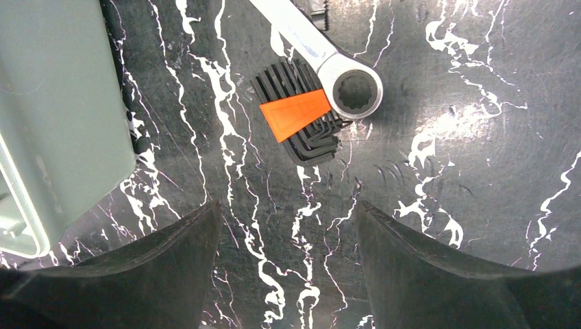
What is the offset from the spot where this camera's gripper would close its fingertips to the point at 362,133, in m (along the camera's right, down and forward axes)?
(0.053, -0.044, 0.065)

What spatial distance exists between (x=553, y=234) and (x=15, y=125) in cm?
35.3

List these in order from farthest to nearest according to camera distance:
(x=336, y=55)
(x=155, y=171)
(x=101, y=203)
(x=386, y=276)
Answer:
(x=101, y=203) → (x=155, y=171) → (x=336, y=55) → (x=386, y=276)

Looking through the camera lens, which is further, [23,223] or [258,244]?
[258,244]

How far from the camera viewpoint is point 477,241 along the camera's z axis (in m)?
0.225

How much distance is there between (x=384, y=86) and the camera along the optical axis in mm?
196

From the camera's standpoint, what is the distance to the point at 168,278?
3.35 inches

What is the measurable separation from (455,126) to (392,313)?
145mm

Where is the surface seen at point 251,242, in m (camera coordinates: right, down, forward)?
(-0.040, 0.075, 0.297)

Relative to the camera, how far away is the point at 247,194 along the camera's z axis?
10.65 inches

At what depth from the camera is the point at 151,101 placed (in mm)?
256

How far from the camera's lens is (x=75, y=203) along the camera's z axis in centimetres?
21.8

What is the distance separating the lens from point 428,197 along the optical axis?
22.1 cm

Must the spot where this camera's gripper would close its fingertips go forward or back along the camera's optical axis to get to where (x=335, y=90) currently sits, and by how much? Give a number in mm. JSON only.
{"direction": "forward", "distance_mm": 47}

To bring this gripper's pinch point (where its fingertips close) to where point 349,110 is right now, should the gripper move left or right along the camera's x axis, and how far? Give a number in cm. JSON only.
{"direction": "right", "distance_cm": 4.1}

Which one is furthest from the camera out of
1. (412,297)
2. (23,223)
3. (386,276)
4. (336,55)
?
(23,223)

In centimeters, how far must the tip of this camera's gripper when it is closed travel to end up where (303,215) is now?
11.6

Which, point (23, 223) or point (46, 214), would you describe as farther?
point (23, 223)

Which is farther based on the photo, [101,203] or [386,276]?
[101,203]

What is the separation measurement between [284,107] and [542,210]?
192mm

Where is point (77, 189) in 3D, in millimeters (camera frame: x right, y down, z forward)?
(-159, 16, 218)

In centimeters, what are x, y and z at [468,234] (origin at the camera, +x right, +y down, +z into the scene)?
(13.5, 5.1, 22.5)

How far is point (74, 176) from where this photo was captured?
0.701 ft

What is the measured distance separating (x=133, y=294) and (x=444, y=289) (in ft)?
0.224

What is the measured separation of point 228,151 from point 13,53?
145 mm

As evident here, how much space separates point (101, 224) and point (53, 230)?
6.86 inches

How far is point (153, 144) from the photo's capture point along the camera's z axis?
0.277 metres
